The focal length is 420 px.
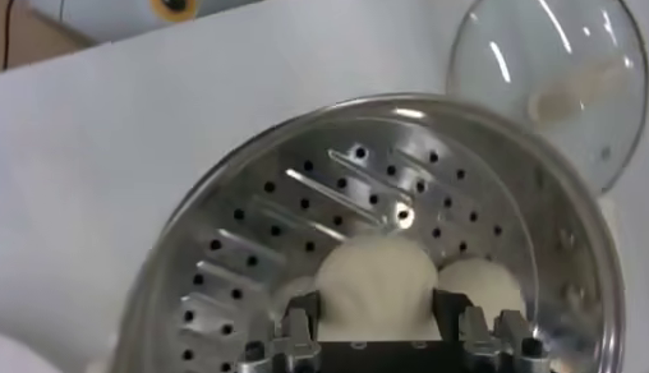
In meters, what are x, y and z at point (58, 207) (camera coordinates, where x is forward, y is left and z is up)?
(0.376, 0.226, -0.018)

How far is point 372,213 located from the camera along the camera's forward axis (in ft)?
0.932

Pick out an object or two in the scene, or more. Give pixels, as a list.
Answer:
- cream-white bun (376, 279)

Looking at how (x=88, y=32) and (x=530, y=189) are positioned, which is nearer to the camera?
(x=530, y=189)

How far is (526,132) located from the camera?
232 mm

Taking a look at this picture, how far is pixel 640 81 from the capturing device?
0.505m

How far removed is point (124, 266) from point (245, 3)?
0.696 meters

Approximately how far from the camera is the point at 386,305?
0.214 metres

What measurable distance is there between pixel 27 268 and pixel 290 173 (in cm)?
26.4

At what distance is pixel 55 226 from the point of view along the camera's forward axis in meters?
0.376

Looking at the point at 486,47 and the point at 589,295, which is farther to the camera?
the point at 486,47

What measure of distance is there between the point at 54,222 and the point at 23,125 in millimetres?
83

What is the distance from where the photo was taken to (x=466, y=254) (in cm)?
30.3

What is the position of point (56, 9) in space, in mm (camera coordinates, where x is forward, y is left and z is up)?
(833, 493, 327)

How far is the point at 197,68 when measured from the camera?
39.9cm

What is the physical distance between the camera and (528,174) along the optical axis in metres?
0.265

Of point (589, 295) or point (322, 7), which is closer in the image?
point (589, 295)

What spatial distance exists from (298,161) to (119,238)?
213mm
